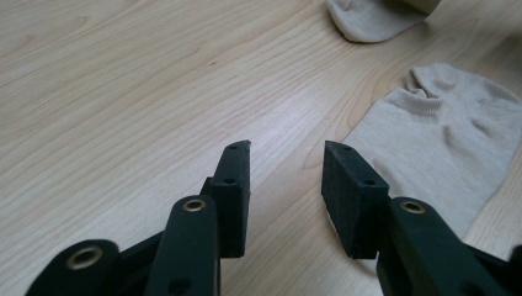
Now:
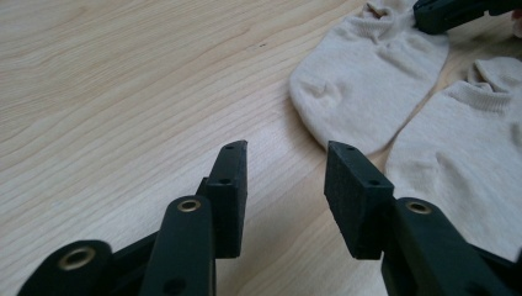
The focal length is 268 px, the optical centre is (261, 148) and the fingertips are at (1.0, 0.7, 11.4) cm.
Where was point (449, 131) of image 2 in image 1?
[389, 137]
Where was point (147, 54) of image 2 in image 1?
[96, 80]
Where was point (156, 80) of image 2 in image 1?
[106, 106]
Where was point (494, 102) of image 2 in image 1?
[427, 107]
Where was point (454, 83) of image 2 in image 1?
[394, 90]
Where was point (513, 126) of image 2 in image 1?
[446, 128]
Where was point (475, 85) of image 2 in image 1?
[411, 92]
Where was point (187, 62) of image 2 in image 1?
[137, 85]
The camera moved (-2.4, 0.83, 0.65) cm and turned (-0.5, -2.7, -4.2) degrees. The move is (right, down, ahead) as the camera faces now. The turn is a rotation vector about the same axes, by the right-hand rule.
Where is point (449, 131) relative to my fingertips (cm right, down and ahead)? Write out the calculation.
Same point in image 1: (389, 137)
Lens distortion: small
Without the rotation = (389, 137) rotated by (0.5, 2.7, 4.2) degrees = (405, 144)
Parallax in x = 405 - 449 = -44 px
Pixels from centre = 405 - 261 = 144 px
Depth = (focal length · move right - pixels from centre · move ahead) / parallax = (268 · (-2.4) - 144 · 0.65) / (-44) = (-643.2 - 93.6) / (-44) = -736.8 / (-44) = 16.7 cm
Right of the camera ≈ 11.9 cm
Down from the camera ≈ -1.1 cm
Offset = (right, down, depth) - fingertips = (11.9, -1.1, 16.7) - (1.0, 0.7, 11.4) = (10.9, -1.8, 5.3) cm
Would closing now pinch that exact spot? no
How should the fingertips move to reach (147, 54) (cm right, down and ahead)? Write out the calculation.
Same point in image 1: (96, 80)
Lens distortion: small
Without the rotation = (96, 80) rotated by (0.5, 2.7, 4.2) degrees = (118, 68)
Parallax in x = 118 - 147 = -29 px
Pixels from centre = 118 - 261 = -143 px
Depth = (focal length · move right - pixels from centre · move ahead) / parallax = (268 · (-2.4) - (-143) · 0.65) / (-29) = (-643.2 - (-92.95)) / (-29) = -550.25 / (-29) = 19.0 cm
Right of the camera = (x - centre x) · depth / focal length = (147 - 261) · 19.0 / 268 = -8.1 cm
Down from the camera = (y - centre y) · depth / focal length = (54 - 148) · 19.0 / 268 = -6.7 cm
Offset = (right, down, depth) - fingertips = (-8.1, -6.7, 19.0) - (1.0, 0.7, 11.4) = (-9.1, -7.4, 7.6) cm
Would closing now pinch that exact spot? no
